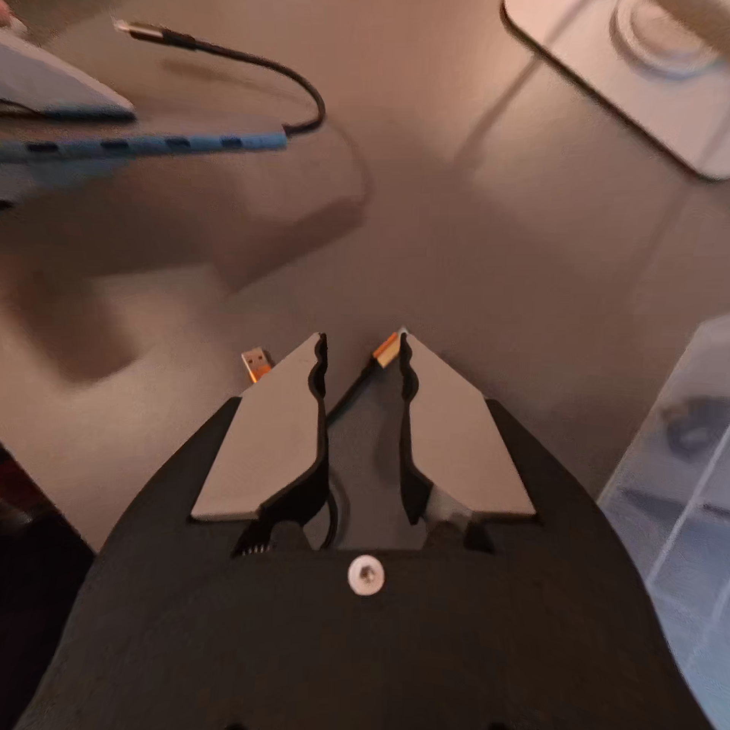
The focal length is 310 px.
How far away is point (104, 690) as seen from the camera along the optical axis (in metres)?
0.039

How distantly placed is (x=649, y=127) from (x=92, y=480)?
0.443 metres

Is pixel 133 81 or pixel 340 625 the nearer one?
pixel 340 625

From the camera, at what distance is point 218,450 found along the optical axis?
0.076 m

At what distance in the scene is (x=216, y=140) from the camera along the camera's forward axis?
128mm

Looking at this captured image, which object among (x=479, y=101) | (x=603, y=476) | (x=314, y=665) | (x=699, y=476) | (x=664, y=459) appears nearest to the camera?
(x=314, y=665)

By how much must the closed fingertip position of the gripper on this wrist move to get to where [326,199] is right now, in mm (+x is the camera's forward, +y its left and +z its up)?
(55, 25, 97)

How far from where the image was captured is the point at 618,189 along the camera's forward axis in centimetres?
22.4

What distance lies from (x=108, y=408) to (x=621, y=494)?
1.006 feet

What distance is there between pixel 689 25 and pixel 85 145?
0.937 ft

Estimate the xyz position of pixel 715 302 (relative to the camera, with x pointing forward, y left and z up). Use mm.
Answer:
(215, -246, 44)

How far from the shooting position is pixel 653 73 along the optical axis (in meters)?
0.236

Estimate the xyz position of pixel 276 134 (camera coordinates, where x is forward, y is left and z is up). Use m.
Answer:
(0.139, 0.040, 0.105)

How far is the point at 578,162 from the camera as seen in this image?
22.5 cm

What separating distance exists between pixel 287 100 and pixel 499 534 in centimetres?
28.2

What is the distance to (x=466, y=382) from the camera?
0.101m

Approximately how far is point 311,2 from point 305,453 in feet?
1.094

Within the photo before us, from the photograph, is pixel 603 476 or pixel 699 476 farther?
pixel 603 476

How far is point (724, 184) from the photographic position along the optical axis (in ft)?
0.756

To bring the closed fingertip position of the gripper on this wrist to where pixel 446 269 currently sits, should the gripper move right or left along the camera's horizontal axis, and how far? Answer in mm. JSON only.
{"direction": "right", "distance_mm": 56}

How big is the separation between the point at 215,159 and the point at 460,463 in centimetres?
24.3

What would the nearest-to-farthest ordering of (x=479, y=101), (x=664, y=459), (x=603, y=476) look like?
(x=664, y=459) < (x=603, y=476) < (x=479, y=101)

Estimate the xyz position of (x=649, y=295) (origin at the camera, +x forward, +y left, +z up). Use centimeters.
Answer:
(21.3, -19.8, 4.8)

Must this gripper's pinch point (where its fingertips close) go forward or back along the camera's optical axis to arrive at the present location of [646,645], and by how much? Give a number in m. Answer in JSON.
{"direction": "back", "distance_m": 0.107}

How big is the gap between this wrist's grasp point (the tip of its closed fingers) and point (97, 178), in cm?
20.8

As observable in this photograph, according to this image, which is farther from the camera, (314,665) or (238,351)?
(238,351)

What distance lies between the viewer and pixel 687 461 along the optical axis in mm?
156
